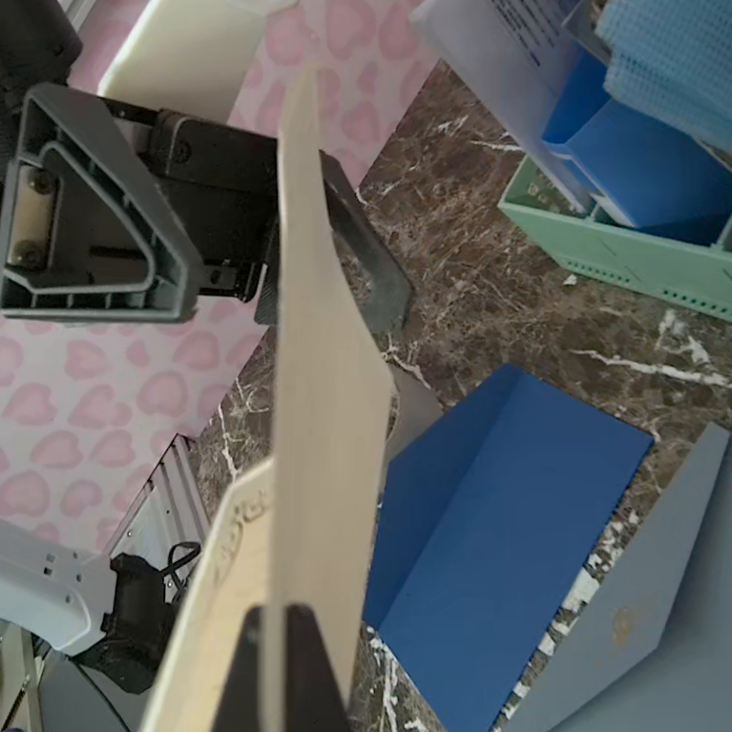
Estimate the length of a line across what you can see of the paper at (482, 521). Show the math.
Actual span ≈ 21.7 cm
Opposite edges: (402, 664), (557, 390)
Span in pixels = sqrt((557 - 402)^2 + (664 - 390)^2) = 315 px
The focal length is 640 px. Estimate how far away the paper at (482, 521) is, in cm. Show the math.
Distance from the camera = focal length * actual span / span in pixels = 640 * 21.7 / 315 = 44.1 cm
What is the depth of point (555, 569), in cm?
41.0
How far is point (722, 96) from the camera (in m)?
0.24
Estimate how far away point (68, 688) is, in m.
0.82
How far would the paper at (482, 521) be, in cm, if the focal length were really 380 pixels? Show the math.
Distance from the camera = focal length * actual span / span in pixels = 380 * 21.7 / 315 = 26.2 cm
